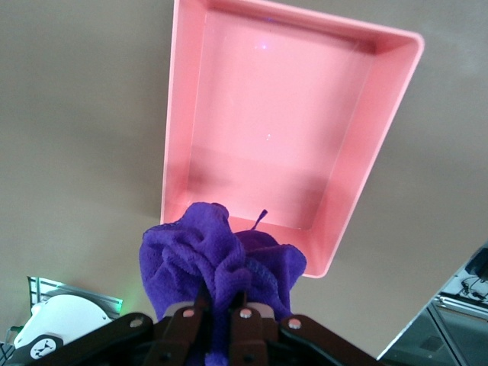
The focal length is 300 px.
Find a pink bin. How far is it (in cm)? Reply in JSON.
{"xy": [287, 93], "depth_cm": 40.1}
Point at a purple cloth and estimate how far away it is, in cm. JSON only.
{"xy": [194, 251], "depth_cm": 14.2}
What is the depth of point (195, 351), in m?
0.101
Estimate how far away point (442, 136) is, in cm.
41.7
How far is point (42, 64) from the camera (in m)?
0.405
